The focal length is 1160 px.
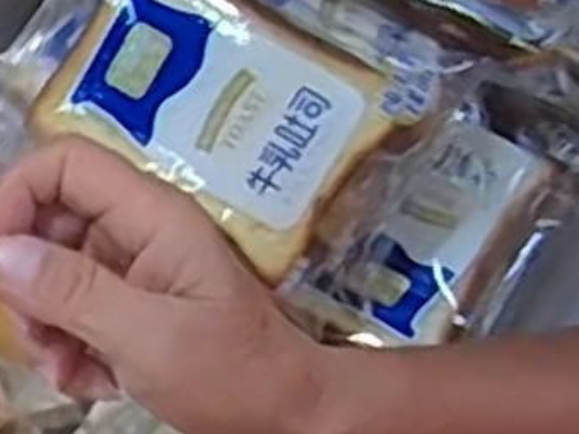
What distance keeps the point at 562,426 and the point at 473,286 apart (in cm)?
10.0

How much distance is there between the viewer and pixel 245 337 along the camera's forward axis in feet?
1.035

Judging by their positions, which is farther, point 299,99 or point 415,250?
point 415,250

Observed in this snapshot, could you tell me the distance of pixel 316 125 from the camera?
0.394m

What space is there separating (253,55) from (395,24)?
57 millimetres

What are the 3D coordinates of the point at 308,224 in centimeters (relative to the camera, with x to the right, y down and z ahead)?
(0.6, 0.2, 39.8)

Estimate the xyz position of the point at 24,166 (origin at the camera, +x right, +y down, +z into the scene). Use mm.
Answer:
(-73, -14, 319)

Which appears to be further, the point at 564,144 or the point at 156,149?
the point at 564,144

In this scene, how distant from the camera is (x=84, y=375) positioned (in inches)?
13.02

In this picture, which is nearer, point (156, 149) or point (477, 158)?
point (156, 149)

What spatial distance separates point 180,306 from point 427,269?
15.6cm

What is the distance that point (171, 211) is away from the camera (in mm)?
316

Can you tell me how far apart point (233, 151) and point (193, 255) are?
0.091m

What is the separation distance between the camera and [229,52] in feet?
1.285

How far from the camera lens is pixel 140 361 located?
303 millimetres

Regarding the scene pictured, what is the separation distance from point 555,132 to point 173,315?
0.625 ft

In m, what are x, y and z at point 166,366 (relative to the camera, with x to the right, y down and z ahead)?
(-0.032, 0.038, 0.302)

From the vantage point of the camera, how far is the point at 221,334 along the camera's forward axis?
0.310m

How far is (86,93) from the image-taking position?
0.394 m

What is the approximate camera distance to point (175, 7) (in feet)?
1.276

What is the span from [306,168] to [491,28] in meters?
0.076
